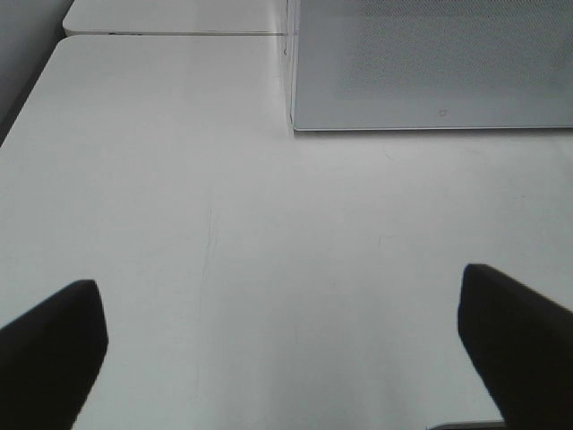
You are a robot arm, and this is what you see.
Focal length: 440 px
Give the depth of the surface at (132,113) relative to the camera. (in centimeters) Maybe 57.5cm.
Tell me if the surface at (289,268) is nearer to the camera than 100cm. yep
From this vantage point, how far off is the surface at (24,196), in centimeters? The depth is 48.0cm.
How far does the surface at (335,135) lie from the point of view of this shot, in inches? About 21.6in from the camera.
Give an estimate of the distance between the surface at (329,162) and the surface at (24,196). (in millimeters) My estimate is 337mm.
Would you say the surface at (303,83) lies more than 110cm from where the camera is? nope
